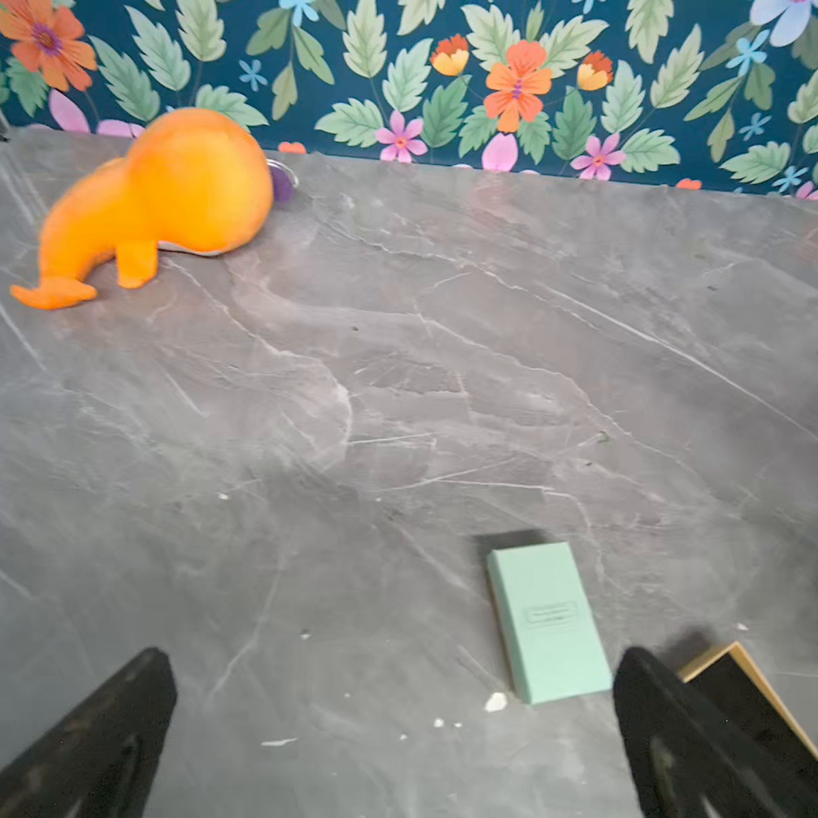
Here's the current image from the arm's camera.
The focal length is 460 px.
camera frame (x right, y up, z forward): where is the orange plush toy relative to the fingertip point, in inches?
(-6.8, 8.4, 10.8)

